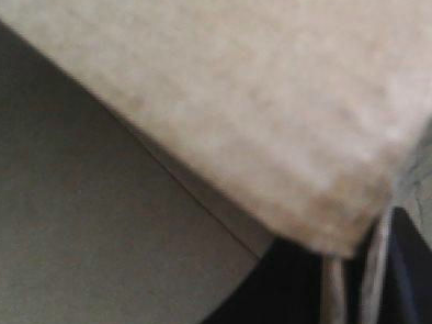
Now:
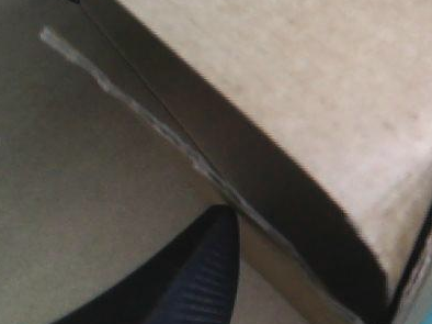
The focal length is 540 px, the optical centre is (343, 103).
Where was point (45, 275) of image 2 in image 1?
out of view
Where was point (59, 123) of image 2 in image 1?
out of view
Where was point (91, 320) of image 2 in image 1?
on the gripper
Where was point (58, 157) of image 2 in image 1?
out of view
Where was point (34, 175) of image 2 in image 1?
out of view
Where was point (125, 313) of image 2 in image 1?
on the gripper
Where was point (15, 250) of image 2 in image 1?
out of view
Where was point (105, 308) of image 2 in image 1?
on the gripper
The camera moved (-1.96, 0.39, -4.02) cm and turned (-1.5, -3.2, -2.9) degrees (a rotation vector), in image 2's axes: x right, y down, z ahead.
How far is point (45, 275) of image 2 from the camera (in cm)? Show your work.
Match in image 1: out of view, so can't triangulate
Depth by eye ≈ 27.1 cm
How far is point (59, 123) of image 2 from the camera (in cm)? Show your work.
Match in image 1: out of view, so can't triangulate
Depth by eye ≈ 30.8 cm
